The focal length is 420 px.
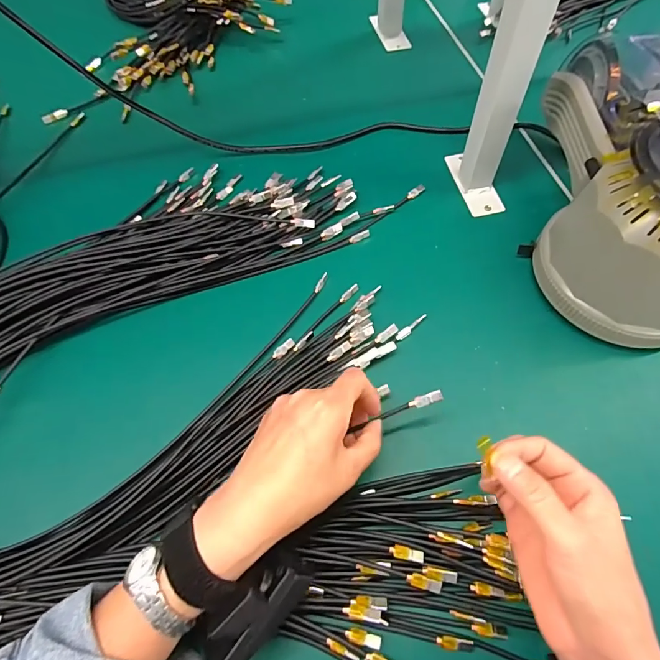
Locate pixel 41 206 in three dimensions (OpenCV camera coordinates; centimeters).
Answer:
(-34.9, -15.2, 52.7)

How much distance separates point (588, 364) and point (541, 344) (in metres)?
0.043

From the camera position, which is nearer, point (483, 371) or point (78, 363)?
point (483, 371)

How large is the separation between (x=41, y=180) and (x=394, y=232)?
43.6cm

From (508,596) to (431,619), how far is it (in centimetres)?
5.6

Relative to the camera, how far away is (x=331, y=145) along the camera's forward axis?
1.685ft

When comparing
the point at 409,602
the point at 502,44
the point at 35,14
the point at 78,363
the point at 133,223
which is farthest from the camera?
the point at 35,14

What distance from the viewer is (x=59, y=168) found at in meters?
0.541

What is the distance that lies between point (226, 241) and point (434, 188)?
9.56 inches

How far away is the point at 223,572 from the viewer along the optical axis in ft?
0.769

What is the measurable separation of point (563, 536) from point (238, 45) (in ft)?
2.391

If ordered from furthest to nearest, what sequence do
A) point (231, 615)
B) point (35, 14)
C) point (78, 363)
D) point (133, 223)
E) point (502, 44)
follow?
point (35, 14) → point (133, 223) → point (78, 363) → point (502, 44) → point (231, 615)

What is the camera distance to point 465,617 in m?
0.287

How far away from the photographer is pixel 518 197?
0.459 metres

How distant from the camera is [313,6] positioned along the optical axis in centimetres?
68.9

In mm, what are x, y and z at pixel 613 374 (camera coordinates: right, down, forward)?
(253, 39, 355)

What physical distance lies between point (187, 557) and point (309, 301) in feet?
0.800

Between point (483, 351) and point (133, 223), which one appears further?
point (133, 223)

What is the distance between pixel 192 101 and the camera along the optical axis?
587 mm

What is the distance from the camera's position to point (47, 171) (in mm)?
533

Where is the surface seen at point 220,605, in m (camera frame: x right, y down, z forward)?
(-0.058, 0.150, 0.235)

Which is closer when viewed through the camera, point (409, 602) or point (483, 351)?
point (409, 602)

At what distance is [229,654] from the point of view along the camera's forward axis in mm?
243
